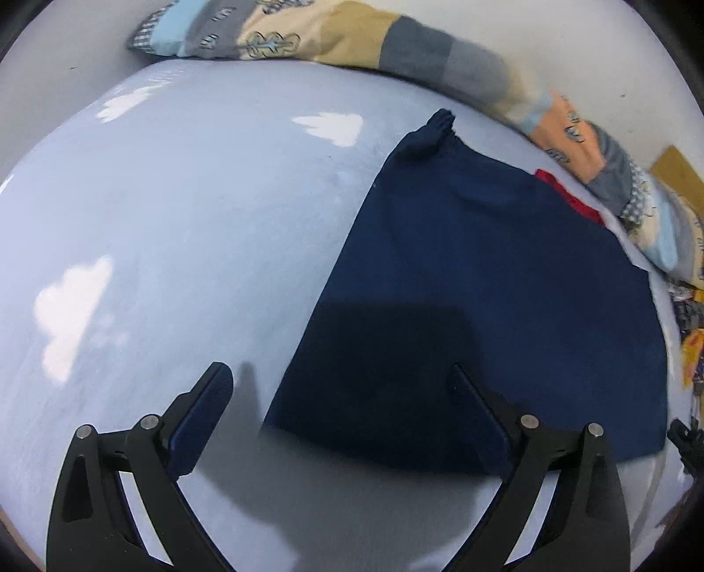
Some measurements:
depth at the pale blue bedsheet near (185, 229) = 6 inches.
closer to camera (the surface at (201, 74) vs the navy garment near (497, 281)) = The navy garment near (497, 281).
nearest to cam (the surface at (141, 162)|the surface at (475, 359)) = The surface at (475, 359).
the surface at (379, 155) z-depth = 9 inches.
